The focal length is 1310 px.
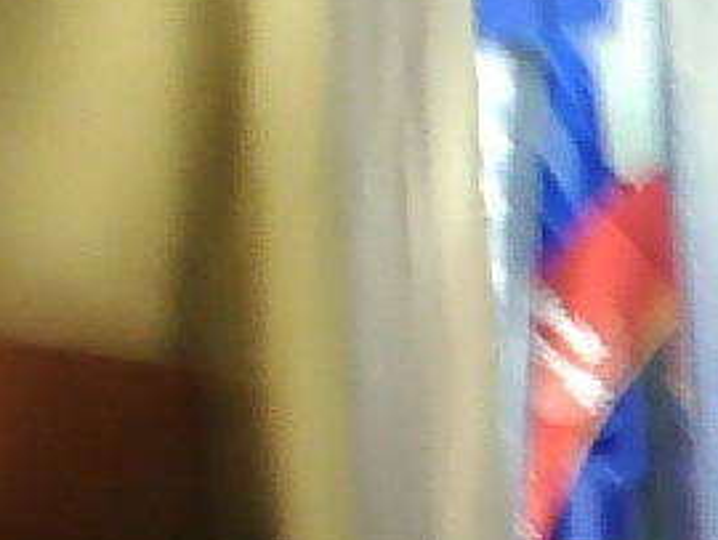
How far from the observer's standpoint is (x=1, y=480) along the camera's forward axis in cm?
15.9

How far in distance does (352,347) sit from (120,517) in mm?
25

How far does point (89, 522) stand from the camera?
0.105m

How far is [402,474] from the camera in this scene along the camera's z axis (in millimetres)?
121

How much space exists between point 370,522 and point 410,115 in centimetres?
4.9

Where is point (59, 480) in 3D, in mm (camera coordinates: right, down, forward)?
(-33, 23, 146)

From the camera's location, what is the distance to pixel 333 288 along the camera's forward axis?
10.8 cm

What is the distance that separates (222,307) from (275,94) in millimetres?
68

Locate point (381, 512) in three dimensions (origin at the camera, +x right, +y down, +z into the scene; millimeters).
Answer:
(2, 20, 111)

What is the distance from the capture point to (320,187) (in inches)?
4.13

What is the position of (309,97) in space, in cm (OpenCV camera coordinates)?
(-0.4, -1.4, 10.6)

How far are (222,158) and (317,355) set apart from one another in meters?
0.085

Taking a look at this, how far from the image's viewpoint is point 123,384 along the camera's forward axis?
0.563 ft

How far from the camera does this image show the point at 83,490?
0.457 ft

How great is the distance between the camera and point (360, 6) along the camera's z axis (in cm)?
12.0

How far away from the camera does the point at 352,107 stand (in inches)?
4.42
